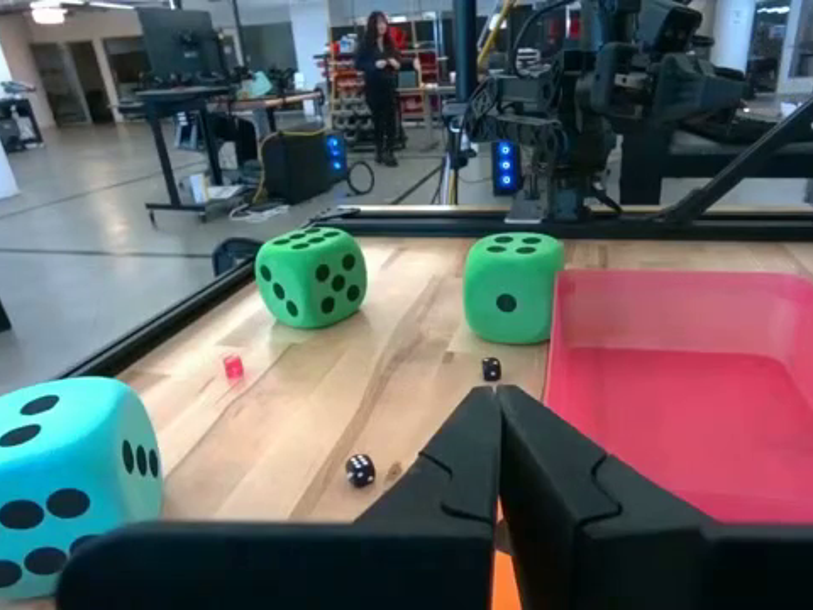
Tapping the green die near (309, 263) on its left side as the camera sees it: will that move the green die near (309, 263) away from the teal die near (41, 468)? Answer: Yes
Starting from the middle of the photo, should the arm slide left or right to avoid the teal die near (41, 468)? Answer: Right
If the items were numbered upward starting from the bottom of the picture, which of the teal die near (41, 468) or the green die near (309, 263) gets the larger number? Answer: The green die
